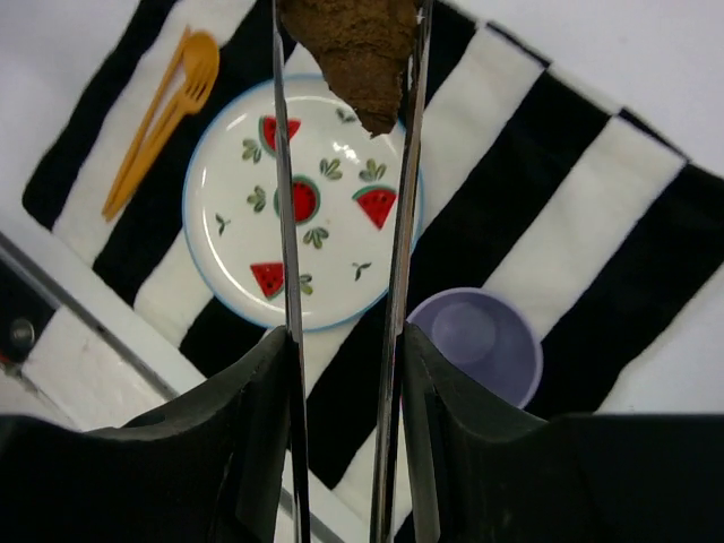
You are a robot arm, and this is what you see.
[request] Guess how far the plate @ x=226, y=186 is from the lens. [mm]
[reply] Around 377 millimeters.
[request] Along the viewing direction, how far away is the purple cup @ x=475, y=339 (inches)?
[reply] 13.3 inches.
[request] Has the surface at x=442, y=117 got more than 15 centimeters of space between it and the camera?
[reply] Yes
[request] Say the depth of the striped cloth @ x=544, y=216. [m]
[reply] 0.323 meters or so.
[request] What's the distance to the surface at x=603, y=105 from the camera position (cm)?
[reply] 30.9 centimeters or so.
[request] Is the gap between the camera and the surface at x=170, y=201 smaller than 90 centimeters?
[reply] Yes
